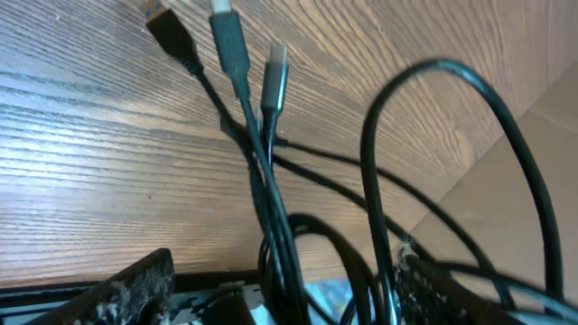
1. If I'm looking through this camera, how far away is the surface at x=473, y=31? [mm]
372 mm
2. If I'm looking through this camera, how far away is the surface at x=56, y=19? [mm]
161 mm
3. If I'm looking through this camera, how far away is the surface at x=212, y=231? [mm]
348 mm
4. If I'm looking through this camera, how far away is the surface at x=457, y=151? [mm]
602 mm
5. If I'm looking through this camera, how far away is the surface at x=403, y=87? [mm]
369 mm
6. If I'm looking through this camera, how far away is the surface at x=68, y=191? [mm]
225 mm
